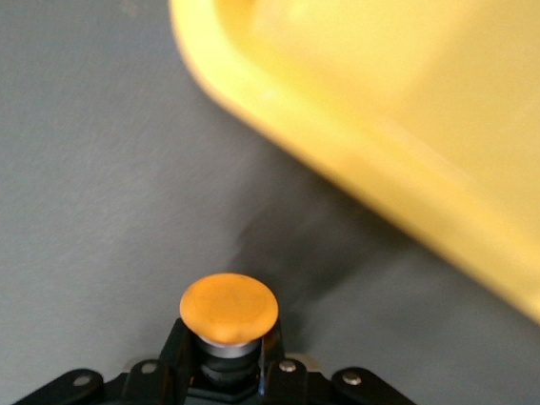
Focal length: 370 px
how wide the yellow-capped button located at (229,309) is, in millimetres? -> 37 millimeters
